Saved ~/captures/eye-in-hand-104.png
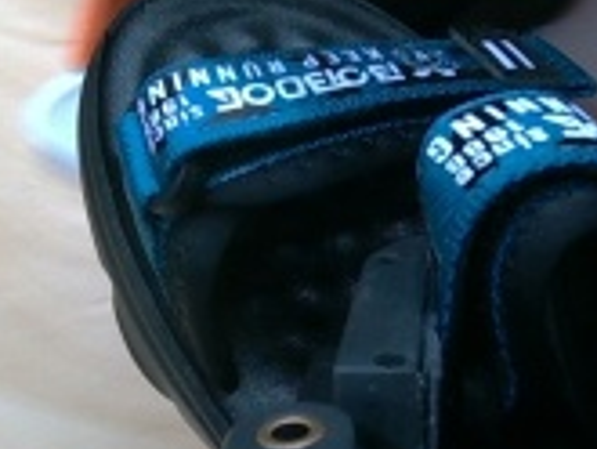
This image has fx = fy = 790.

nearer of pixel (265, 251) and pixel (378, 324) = pixel (378, 324)
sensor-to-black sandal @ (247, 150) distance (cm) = 12
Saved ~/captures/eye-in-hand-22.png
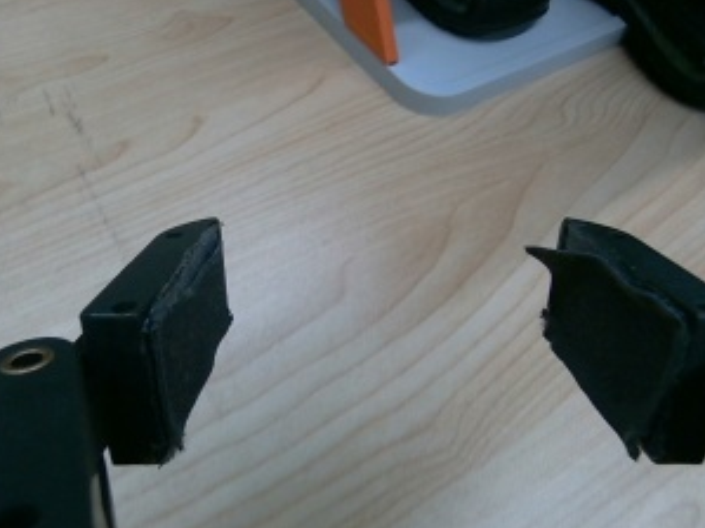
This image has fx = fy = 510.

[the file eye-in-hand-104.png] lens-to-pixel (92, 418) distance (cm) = 22
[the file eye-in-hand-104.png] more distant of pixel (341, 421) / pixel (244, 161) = pixel (244, 161)
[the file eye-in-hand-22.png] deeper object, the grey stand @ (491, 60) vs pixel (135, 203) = grey stand @ (491, 60)
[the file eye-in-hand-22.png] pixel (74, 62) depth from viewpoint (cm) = 24
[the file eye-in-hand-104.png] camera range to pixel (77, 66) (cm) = 29
